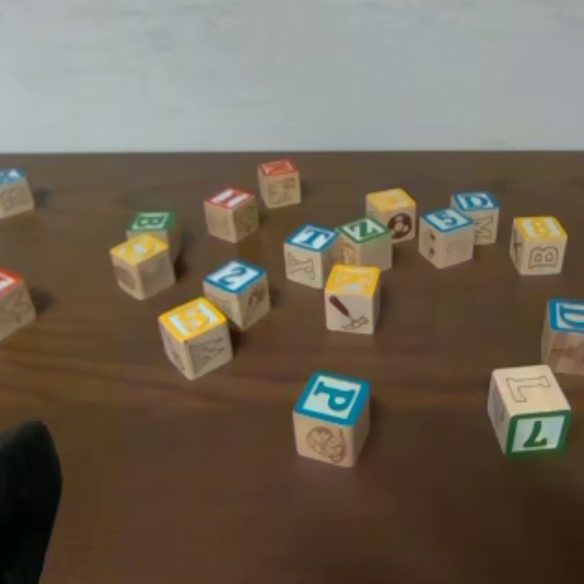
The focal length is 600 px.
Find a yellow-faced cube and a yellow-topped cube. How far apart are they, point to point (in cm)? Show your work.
Yellow-faced cube: at (536, 232), depth: about 41.8 cm
Yellow-topped cube: at (351, 288), depth: about 36.7 cm
Difference in the image plane: about 13.4 cm
Depth difference = 41.8 - 36.7 = 5.1 cm
Distance = sqrt(difference in the image plane^2 + depth difference^2) = sqrt(13.4^2 + 5.1^2) = 14.3 cm
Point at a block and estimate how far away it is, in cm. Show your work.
Position in the image: (330, 414)
Opposite edges: (321, 461), (342, 376)
Size in the image = sqrt((342 - 321)^2 + (461 - 376)^2) = 88 px
Physical size: about 4.2 cm
Depth = focal length * physical size / size in the image = 600 * 4.2 / 88 = 28.6 cm
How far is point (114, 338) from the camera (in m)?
0.379
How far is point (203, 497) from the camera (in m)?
0.281
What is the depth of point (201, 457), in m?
0.300
